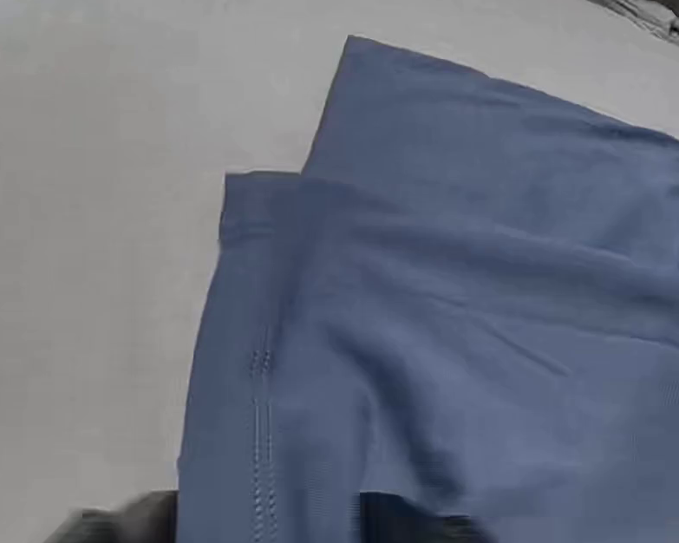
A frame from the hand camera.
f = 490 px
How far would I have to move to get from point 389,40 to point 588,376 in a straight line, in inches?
~12.0 in
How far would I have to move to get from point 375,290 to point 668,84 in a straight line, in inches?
~22.0 in
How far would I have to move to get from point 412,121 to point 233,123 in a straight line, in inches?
~4.1 in
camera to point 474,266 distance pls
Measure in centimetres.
Close to 20.7 cm.
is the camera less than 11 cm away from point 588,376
nope
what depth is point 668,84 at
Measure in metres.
Estimated at 0.502 m.
